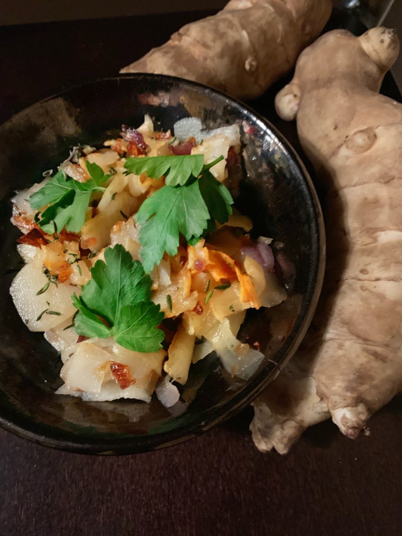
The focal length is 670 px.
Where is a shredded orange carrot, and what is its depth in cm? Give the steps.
Location: (221, 270)
Endpoints: (187, 246), (260, 303)
Apparent size = √((260 - 187)² + (303 - 246)²) = 93 px
Physical size ≈ 3.6 cm
Depth = focal length · physical size / apparent size = 670 · 3.6 / 93 = 25.9 cm
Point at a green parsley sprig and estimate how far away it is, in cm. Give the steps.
Location: (178, 203)
Endpoints: (146, 271), (200, 154)
Apparent size = √((200 - 146)² + (271 - 154)²) = 129 px
Physical size ≈ 5.0 cm
Depth = focal length · physical size / apparent size = 670 · 5.0 / 129 = 26.0 cm
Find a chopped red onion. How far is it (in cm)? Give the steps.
Location: (260, 255)
Endpoints: (243, 245), (274, 263)
Apparent size = √((274 - 243)² + (263 - 245)²) = 36 px
Physical size ≈ 1.4 cm
Depth = focal length · physical size / apparent size = 670 · 1.4 / 36 = 26.1 cm
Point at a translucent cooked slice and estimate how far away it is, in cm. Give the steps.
Location: (180, 355)
Endpoints: (176, 381), (184, 327)
Apparent size = √((184 - 176)² + (381 - 327)²) = 55 px
Physical size ≈ 2.1 cm
Depth = focal length · physical size / apparent size = 670 · 2.1 / 55 = 25.6 cm
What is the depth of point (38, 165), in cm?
30.1
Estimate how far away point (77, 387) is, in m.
0.258
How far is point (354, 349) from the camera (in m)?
0.271
